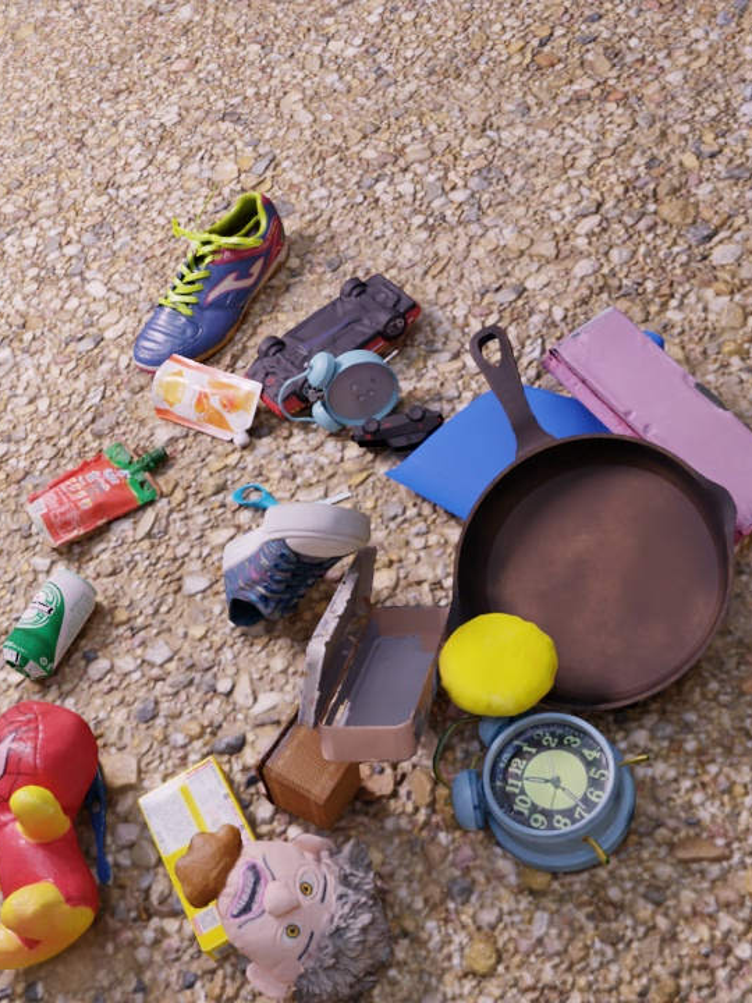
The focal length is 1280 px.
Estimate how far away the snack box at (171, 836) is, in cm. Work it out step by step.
Edge pixels: (155, 788), (227, 950)
Real size ~ 14.5 cm
Apparent size = sqrt((227 - 155)**2 + (950 - 788)**2) = 177 px
Distance = focal length * real size / apparent size = 1280 * 14.5 / 177 = 104.9 cm
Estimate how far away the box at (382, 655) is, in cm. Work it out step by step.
Edge pixels: (374, 547), (337, 761)
Real size ~ 17.4 cm
Apparent size = sqrt((374 - 337)**2 + (761 - 547)**2) = 217 px
Distance = focal length * real size / apparent size = 1280 * 17.4 / 217 = 102.6 cm
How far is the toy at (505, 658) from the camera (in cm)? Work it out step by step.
Edge pixels: (437, 664), (558, 664)
Real size ~ 9.5 cm
Apparent size = 558 - 437 = 121 px
Distance = focal length * real size / apparent size = 1280 * 9.5 / 121 = 100.5 cm
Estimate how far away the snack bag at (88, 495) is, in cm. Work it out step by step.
Edge pixels: (33, 523), (166, 455)
Real size ~ 15.2 cm
Apparent size = sqrt((166 - 33)**2 + (523 - 455)**2) = 149 px
Distance = focal length * real size / apparent size = 1280 * 15.2 / 149 = 130.6 cm
